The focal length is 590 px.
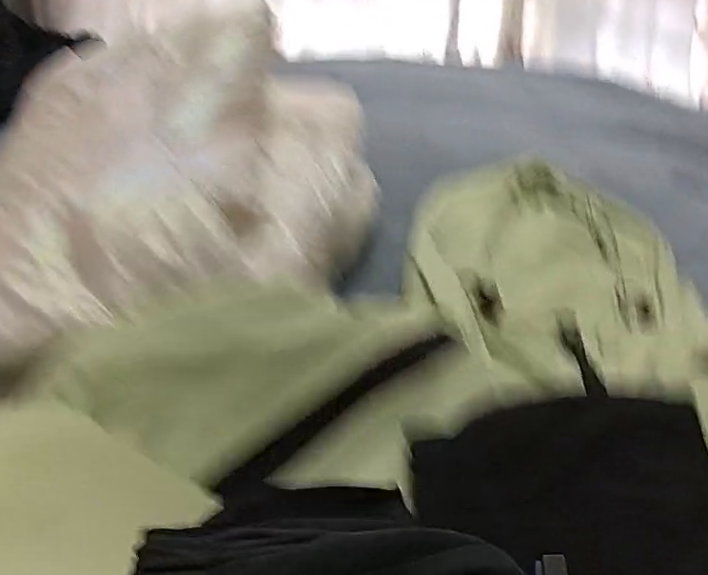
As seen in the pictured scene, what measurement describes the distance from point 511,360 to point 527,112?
1.936 feet

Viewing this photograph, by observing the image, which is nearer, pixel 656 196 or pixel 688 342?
pixel 688 342

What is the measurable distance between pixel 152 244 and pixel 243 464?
11.8cm

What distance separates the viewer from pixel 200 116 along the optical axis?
33.0cm

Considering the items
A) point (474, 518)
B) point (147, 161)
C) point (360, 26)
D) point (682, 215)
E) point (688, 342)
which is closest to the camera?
point (474, 518)

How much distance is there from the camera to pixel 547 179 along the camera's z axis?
21.91 inches

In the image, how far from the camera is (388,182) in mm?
579

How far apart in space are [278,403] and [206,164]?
0.133 m

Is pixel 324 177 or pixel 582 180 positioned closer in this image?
pixel 324 177

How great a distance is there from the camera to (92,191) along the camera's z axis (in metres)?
0.301

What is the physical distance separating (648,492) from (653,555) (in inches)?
1.55

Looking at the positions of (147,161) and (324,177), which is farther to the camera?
(324,177)

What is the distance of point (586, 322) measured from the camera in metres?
0.389

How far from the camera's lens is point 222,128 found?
328 mm

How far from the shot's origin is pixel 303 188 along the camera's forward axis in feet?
1.162

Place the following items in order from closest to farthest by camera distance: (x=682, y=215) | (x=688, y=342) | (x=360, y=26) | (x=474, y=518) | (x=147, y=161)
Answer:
(x=474, y=518), (x=147, y=161), (x=688, y=342), (x=682, y=215), (x=360, y=26)

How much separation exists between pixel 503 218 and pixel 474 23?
33.05 inches

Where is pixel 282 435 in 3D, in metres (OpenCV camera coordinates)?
(-0.037, 0.072, 0.284)

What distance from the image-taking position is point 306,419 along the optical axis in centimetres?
29.2

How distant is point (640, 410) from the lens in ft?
0.993

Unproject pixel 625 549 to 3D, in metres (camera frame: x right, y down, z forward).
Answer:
(0.128, 0.124, 0.237)

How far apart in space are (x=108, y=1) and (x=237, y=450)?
1.205 m

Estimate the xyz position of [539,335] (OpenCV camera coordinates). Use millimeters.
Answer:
(122, 30, 371)
